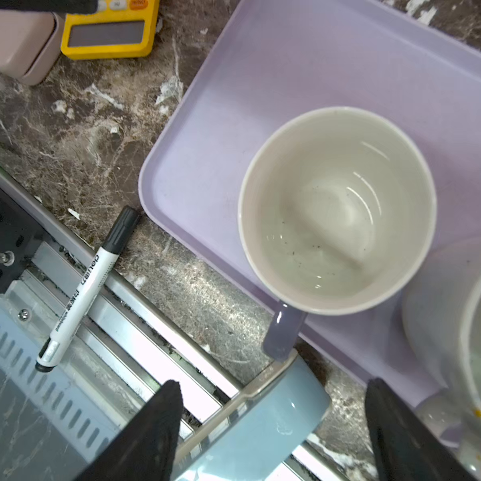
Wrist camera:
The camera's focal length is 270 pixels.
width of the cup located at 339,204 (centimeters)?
My estimate is 8.7 cm.
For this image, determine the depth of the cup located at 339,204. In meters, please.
Roughly 0.203 m.
